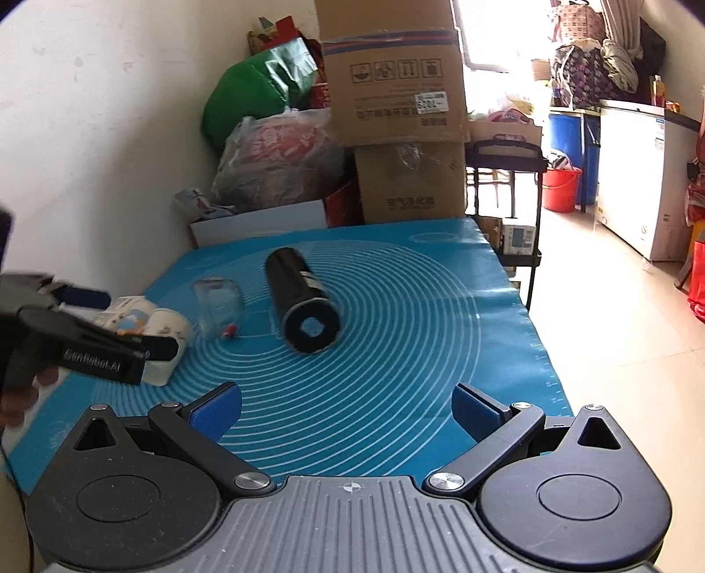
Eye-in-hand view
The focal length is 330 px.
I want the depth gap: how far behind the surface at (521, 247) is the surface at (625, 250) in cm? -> 58.2 centimeters
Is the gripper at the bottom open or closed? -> The gripper is open, with its two jaws spread apart.
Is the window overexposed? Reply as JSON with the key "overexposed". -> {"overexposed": true}
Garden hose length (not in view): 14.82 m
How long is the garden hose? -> The garden hose is 14.82 m long.
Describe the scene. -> A table with a blue surface patterned with pale concentric curves holds a black cylinder, a clear cup-like container and a few light-coloured items. Cardboard boxes and full plastic bags are piled at its far end, and a second gripper reaches in from the left with a hand near it. On the right, a pale tiled floor leads to a white cabinet-like unit, a red bucket and a blue barrel-like object.
